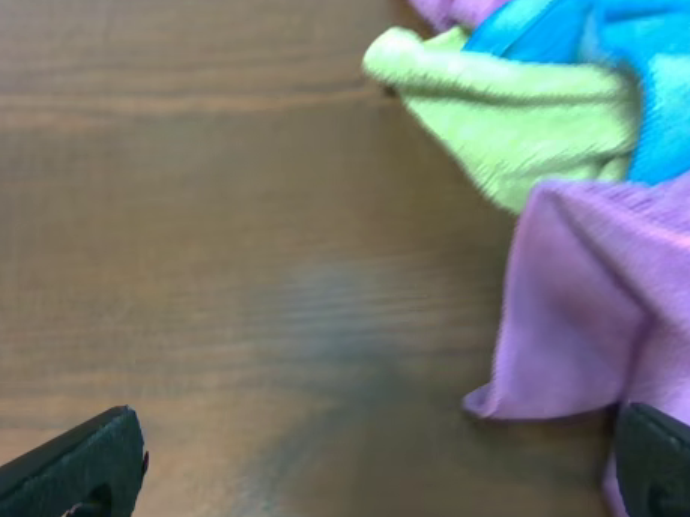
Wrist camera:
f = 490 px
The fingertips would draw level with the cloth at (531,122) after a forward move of 169 millimeters.
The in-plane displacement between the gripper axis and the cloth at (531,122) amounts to 75 millimeters to the right and 36 millimeters up.
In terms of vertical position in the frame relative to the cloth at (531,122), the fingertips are further down.
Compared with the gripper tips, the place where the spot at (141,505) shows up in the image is lower.
